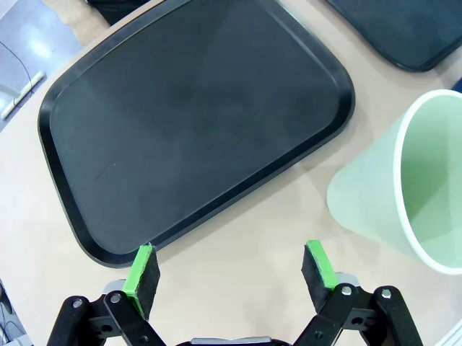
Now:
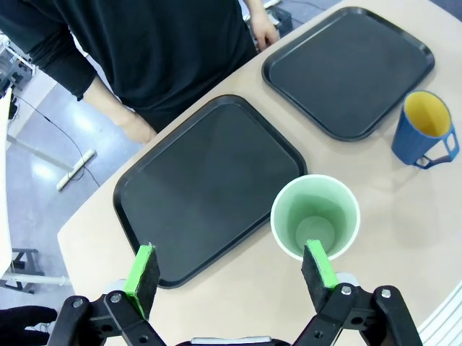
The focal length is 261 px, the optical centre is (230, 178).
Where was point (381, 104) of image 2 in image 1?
[438, 39]
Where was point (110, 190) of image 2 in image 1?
[36, 107]
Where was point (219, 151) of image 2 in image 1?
[211, 46]
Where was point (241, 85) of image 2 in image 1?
out of view
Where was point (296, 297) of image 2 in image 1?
hidden
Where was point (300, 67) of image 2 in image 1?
out of view
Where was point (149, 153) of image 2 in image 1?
[99, 47]
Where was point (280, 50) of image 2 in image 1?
out of view
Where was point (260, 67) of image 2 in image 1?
out of view
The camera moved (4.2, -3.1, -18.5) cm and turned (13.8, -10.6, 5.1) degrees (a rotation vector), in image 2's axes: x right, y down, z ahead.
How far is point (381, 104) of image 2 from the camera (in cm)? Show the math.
In image 1: (438, 39)
Lens distortion: too large to triangulate
Depth ≈ 41.4 cm
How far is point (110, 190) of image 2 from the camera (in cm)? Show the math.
In image 1: (36, 107)
Lens distortion: too large to triangulate
Depth ≈ 55.4 cm
